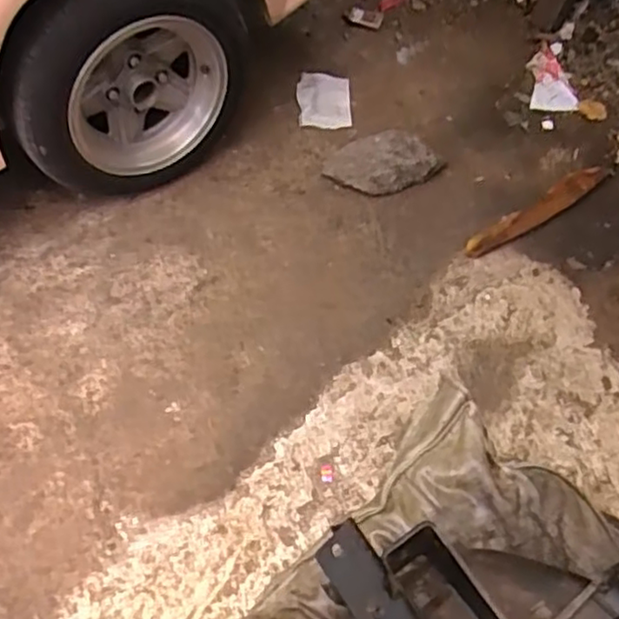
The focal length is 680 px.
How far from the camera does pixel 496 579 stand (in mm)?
562

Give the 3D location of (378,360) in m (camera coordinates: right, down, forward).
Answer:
(0.143, 0.105, 1.395)

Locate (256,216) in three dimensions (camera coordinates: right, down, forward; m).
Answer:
(-0.122, -0.211, 1.572)

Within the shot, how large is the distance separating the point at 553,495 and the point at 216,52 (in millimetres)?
1096

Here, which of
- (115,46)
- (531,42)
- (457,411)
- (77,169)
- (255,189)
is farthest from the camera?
(531,42)

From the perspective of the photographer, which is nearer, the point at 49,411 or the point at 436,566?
the point at 436,566

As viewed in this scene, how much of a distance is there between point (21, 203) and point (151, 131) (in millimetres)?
336

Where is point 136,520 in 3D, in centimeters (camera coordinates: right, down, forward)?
(-31.0, 37.8, 121.7)

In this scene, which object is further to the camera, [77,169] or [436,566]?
[77,169]

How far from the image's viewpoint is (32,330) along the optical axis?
4.613 ft

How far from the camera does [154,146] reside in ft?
4.961

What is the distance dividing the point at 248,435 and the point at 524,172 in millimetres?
907

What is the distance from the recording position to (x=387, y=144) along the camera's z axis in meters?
1.539

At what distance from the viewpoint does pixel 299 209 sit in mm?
1568

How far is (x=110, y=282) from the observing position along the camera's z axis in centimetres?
145.9

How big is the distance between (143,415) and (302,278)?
45.1cm

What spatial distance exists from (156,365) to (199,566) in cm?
40.1

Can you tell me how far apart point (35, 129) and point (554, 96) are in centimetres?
123.5

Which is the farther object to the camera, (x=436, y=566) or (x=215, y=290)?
(x=215, y=290)

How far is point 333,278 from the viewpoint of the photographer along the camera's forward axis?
1.505m

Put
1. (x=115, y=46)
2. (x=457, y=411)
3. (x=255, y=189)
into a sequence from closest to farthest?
1. (x=457, y=411)
2. (x=115, y=46)
3. (x=255, y=189)

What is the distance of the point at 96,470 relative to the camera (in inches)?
49.37

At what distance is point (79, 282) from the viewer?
1.456m
